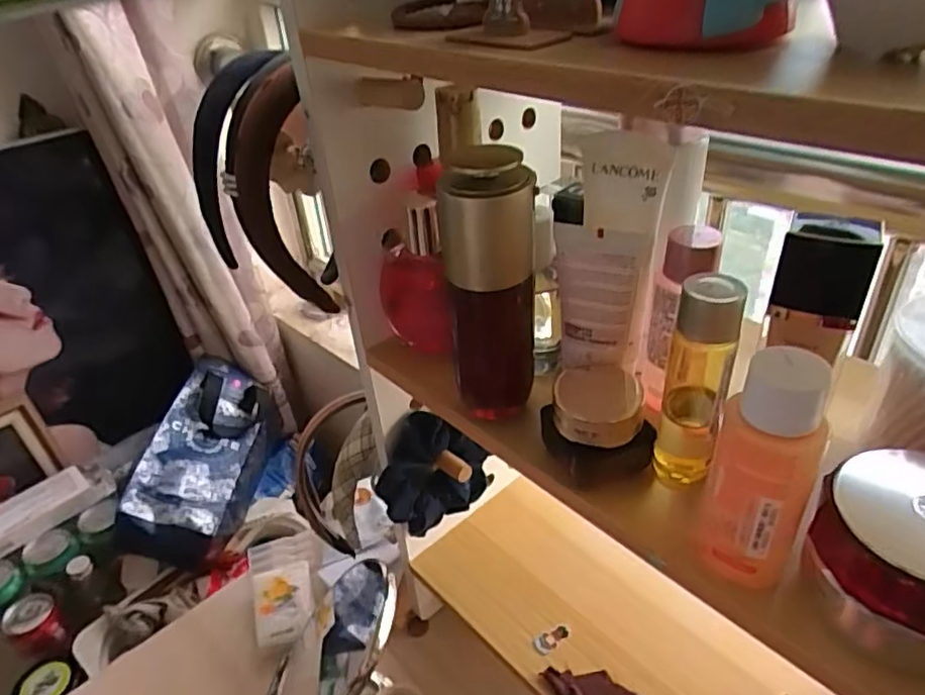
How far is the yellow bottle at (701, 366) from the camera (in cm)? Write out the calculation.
Edge pixels: (720, 272), (677, 485)
Actual size ≈ 10.1 cm
Size in the image = √((720 − 677)² + (485 − 272)²) = 217 px
Focal length ≈ 630 px
Distance from the camera = focal length × actual size ÷ size in the image = 630 × 10.1 ÷ 217 = 29.3 cm
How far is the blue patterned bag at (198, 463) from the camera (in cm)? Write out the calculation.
Edge pixels: (250, 375), (146, 557)
Actual size ≈ 29.6 cm
Size in the image = √((250 − 146)² + (557 − 375)²) = 210 px
Distance from the camera = focal length × actual size ÷ size in the image = 630 × 29.6 ÷ 210 = 88.8 cm
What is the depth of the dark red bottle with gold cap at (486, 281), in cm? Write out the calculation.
Edge pixels: (486, 144), (486, 419)
Actual size ≈ 14.3 cm
Size in the image = 419 − 144 = 275 px
Distance from the camera = focal length × actual size ÷ size in the image = 630 × 14.3 ÷ 275 = 32.8 cm
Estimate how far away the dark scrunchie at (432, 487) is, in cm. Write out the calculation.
Edge pixels: (459, 430), (391, 520)
Actual size ≈ 8.7 cm
Size in the image = √((459 − 391)² + (520 − 430)²) = 113 px
Distance from the camera = focal length × actual size ÷ size in the image = 630 × 8.7 ÷ 113 = 48.5 cm
